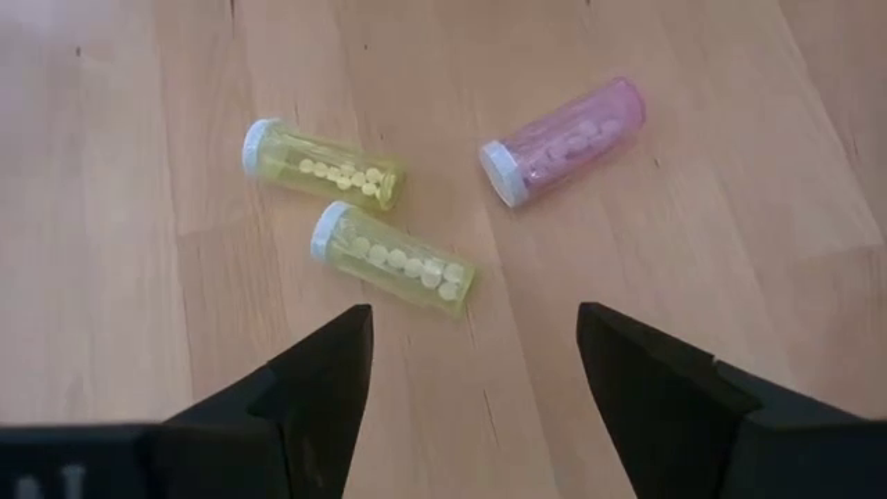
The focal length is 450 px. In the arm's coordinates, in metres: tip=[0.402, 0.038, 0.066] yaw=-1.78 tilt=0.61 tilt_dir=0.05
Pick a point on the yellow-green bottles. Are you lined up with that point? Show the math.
Yellow-green bottles: pixel (391, 264)
Where the gripper would land if it went straight down: (501, 338)
Error right in the image ≈ -0.040 m
Error up in the image ≈ 0.026 m
Image right, in the arm's axes = (cos(yaw), sin(yaw)) = (cos(-1.78), sin(-1.78)) = (-0.208, -0.978)
Image up, in the arm's axes = (-sin(yaw), cos(yaw)) = (0.978, -0.208)
Move = error right × image right + error up × image up = -0.040 × (-0.208, -0.978) + 0.026 × (0.978, -0.208) = (0.034, 0.034) m
New position = tip + move = (0.402, 0.038) + (0.034, 0.034) = (0.436, 0.072) m
Distance to move = √(0.034² + 0.034²) = 0.048 m
Lined up (within 0.02 m)? 0.048 ≥ 0.02, so no
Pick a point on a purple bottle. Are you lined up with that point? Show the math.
Purple bottle: pixel (567, 139)
Where the gripper would land if it went straight down: (501, 338)
Error right in the image ≈ 0.027 m
Error up in the image ≈ 0.071 m
Image right, in the arm's axes = (cos(yaw), sin(yaw)) = (cos(-1.78), sin(-1.78)) = (-0.208, -0.978)
Image up, in the arm's axes = (-sin(yaw), cos(yaw)) = (0.978, -0.208)
Move = error right × image right + error up × image up = 0.027 × (-0.208, -0.978) + 0.071 × (0.978, -0.208) = (0.064, -0.041) m
New position = tip + move = (0.402, 0.038) + (0.064, -0.041) = (0.466, -0.003) m
Distance to move = √(0.064² + (-0.041)²) = 0.076 m
Lined up (within 0.02 m)? 0.076 ≥ 0.02, so no
